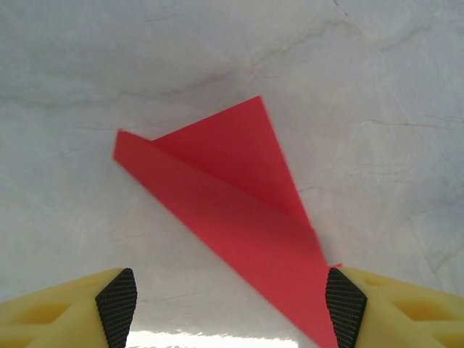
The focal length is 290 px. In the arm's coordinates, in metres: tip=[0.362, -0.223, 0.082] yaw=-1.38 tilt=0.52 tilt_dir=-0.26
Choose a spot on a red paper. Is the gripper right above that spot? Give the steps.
Red paper: pixel (218, 172)
Where the gripper would land: (201, 241)
Gap right in the image ≈ 0.009 m
Gap up in the image ≈ 0.038 m
Image right, in the arm's axes = (cos(yaw), sin(yaw)) = (cos(-1.38), sin(-1.38)) = (0.190, -0.982)
Image up, in the arm's axes = (-sin(yaw), cos(yaw)) = (0.982, 0.190)
Move = gap right × image right + gap up × image up = 0.009 × (0.190, -0.982) + 0.038 × (0.982, 0.190) = (0.039, -0.002) m
Goal = tip + move = (0.362, -0.223) + (0.039, -0.002) = (0.401, -0.225) m
Length of the move = √(0.039² + (-0.002)²) = 0.039 m
Lined up (within 0.02 m)? 0.039 ≥ 0.02, so no
